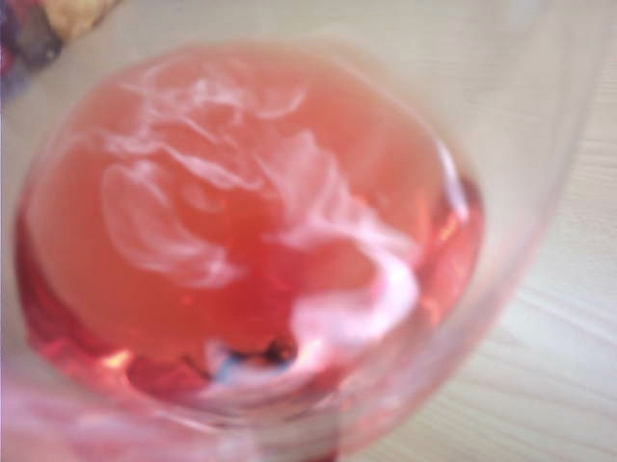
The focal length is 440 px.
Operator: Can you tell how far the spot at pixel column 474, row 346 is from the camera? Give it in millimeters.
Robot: approximately 248 millimeters
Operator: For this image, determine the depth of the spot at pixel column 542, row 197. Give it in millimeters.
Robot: approximately 288 millimeters
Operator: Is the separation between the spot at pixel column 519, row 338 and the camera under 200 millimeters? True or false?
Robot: false
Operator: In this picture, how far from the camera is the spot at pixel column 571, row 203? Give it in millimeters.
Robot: approximately 286 millimeters
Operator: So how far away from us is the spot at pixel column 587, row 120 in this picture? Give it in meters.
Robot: approximately 0.323 meters
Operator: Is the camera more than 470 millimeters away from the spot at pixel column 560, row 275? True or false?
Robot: false
